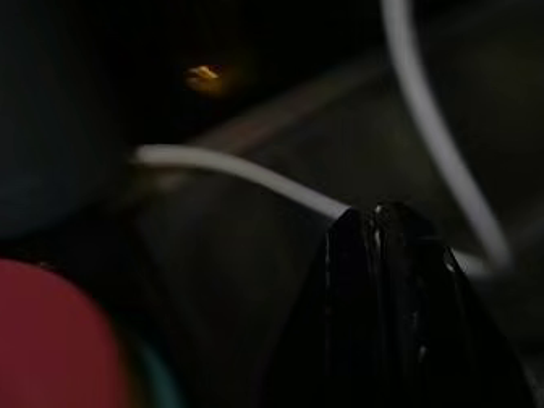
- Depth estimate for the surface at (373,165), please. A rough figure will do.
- Approximately 18 in
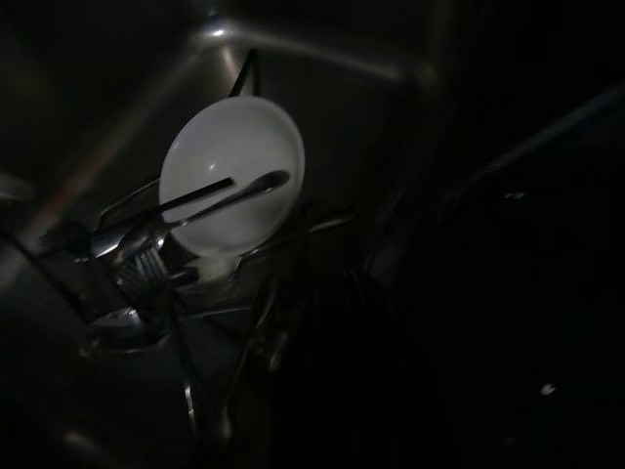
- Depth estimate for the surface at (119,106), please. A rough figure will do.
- Approximately 17 in
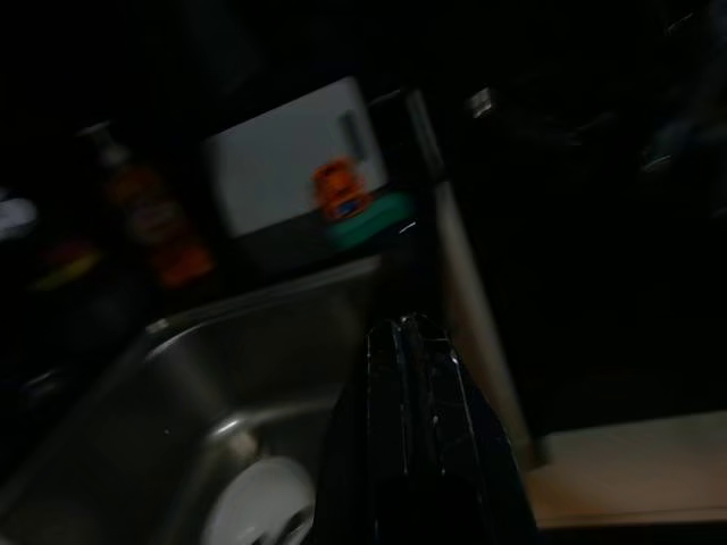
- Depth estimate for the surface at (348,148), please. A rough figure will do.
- Approximately 30 in
